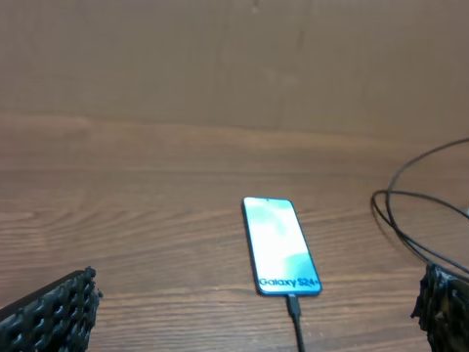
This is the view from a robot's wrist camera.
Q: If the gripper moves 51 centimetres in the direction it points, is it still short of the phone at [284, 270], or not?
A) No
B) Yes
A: A)
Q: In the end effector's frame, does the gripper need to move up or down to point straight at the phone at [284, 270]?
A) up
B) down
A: B)
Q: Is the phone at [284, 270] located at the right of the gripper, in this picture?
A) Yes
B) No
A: A)
